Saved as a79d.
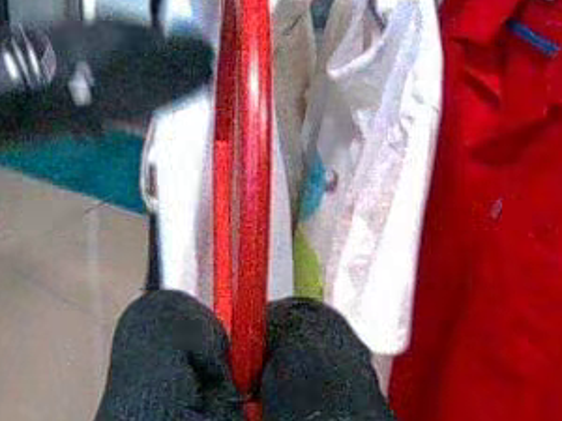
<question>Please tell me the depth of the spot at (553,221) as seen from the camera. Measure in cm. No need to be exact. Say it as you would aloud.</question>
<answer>sixty centimetres</answer>
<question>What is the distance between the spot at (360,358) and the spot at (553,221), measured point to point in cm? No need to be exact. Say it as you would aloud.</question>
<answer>fifty-five centimetres</answer>
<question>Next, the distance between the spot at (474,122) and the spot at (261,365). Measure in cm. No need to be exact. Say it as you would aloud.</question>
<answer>sixty-one centimetres</answer>
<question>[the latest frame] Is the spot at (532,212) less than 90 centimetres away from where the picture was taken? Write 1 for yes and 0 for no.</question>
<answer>1</answer>
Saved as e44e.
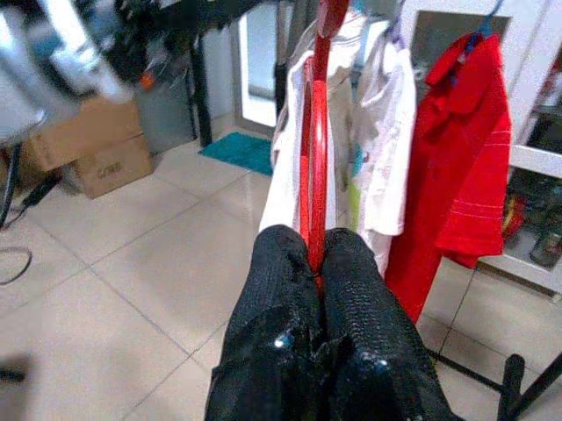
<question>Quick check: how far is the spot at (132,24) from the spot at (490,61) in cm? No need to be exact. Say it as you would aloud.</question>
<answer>forty-eight centimetres</answer>
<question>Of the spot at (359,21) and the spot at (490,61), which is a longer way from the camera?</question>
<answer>the spot at (359,21)</answer>
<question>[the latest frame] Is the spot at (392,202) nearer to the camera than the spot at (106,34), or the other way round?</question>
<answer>the spot at (106,34)</answer>
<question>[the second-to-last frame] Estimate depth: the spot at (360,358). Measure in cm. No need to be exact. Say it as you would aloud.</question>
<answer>nine centimetres</answer>
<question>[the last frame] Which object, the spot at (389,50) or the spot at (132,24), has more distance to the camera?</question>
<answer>the spot at (389,50)</answer>
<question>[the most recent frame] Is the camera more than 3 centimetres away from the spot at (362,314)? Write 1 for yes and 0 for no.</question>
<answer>1</answer>
